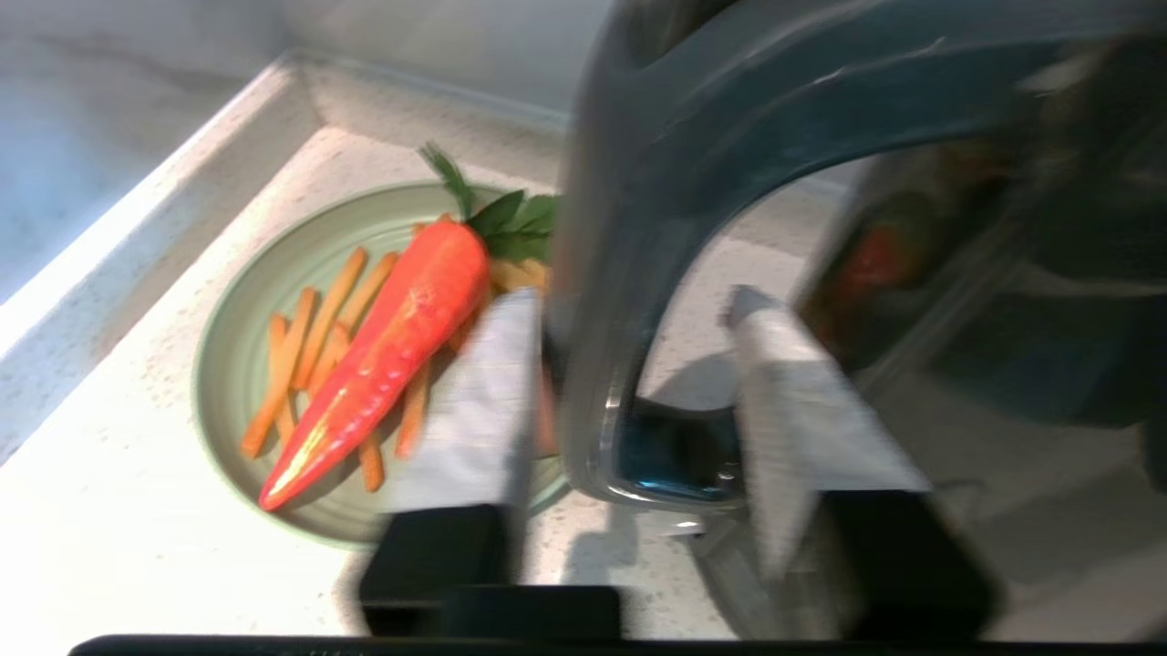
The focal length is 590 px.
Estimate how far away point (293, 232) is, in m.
0.312
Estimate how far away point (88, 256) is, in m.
0.281
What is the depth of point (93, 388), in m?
0.289
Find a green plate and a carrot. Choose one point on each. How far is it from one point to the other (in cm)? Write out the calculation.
Green plate: pixel (370, 220), depth ≈ 33.1 cm
Carrot: pixel (431, 290), depth ≈ 26.7 cm
Offset in the image plane ≈ 6.8 cm
Depth offset = 33.1 − 26.7 = 6.4 cm
Total distance = √(offset in the image plane² + depth offset²) = √(6.8² + 6.4²) = 9.3 cm
